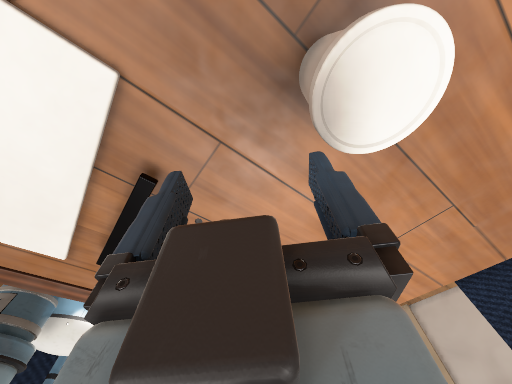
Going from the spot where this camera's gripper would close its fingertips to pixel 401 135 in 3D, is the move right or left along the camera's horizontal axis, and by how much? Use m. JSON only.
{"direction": "right", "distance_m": 0.106}

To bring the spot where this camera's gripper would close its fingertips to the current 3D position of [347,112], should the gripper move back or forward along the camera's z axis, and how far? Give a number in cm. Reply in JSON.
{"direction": "back", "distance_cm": 2.8}

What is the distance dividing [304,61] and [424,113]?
10.2cm

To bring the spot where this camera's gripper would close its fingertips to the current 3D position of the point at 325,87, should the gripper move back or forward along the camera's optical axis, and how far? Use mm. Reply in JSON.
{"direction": "back", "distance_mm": 38}

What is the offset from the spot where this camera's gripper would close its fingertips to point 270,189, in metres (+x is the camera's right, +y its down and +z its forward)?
(0.027, 0.008, 0.120)

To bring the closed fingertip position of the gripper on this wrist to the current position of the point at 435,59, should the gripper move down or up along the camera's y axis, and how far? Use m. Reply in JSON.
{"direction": "up", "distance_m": 0.062}

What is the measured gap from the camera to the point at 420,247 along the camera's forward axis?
1.209 feet

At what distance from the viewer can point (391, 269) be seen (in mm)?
72

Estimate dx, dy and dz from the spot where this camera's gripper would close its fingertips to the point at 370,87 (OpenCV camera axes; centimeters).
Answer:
(7.5, -5.1, -3.7)

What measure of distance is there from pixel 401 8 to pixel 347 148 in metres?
0.073

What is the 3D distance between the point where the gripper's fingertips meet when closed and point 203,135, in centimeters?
10.2

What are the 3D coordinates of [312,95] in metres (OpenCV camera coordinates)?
(0.034, -0.058, 0.122)

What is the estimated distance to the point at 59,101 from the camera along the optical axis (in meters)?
0.195

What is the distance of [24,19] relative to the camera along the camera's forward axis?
15.9 centimetres

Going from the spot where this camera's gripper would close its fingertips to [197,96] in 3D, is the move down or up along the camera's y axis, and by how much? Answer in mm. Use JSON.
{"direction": "up", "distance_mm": 84}

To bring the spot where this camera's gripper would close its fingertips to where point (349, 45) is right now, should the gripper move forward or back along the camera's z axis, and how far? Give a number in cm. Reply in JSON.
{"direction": "back", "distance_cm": 5.0}

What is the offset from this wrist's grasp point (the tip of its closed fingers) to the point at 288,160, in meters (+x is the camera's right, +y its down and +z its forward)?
(0.047, -0.027, 0.093)

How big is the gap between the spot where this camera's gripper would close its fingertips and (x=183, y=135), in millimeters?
114

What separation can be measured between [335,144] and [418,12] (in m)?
0.073

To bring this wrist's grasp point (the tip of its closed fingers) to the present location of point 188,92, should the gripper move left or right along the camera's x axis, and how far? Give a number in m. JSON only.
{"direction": "left", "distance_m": 0.060}
